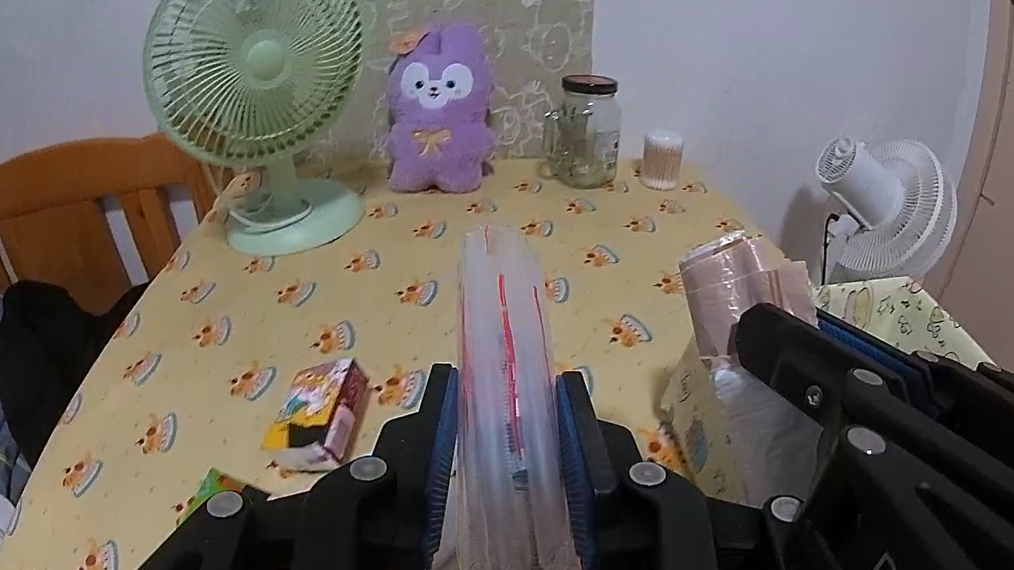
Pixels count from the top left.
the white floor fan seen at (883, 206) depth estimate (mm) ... 601
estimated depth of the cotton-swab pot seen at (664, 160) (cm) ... 60.5
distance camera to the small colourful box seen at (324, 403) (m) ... 0.262
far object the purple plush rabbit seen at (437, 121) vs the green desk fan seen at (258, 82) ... purple plush rabbit
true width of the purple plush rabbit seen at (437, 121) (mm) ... 124
